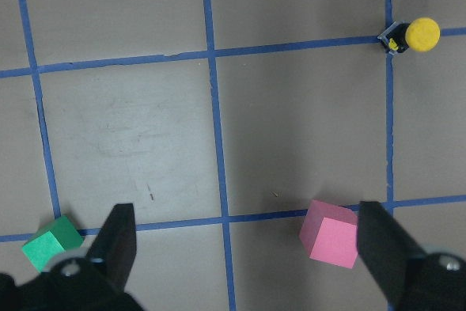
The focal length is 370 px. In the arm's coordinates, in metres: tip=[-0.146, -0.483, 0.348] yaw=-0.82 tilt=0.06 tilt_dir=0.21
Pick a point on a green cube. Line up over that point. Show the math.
Green cube: at (57, 237)
Where the gripper would land: (225, 108)
Error right in the picture ≈ -0.226 m
Error up in the picture ≈ -0.163 m
Picture right, in the arm's axes = (cos(yaw), sin(yaw)) = (cos(-0.82), sin(-0.82)) = (0.682, -0.731)
Picture up, in the arm's axes = (-sin(yaw), cos(yaw)) = (0.731, 0.682)
Move = error right * picture right + error up * picture up = -0.226 * (0.682, -0.731) + (-0.163) * (0.731, 0.682) = (-0.273, 0.054) m
New position = tip + move = (-0.146, -0.483) + (-0.273, 0.054) = (-0.419, -0.429) m
Distance to move = sqrt((-0.273)^2 + 0.054^2) = 0.278 m
Already lined up (within 0.02 m)? 0.278 >= 0.02, so no
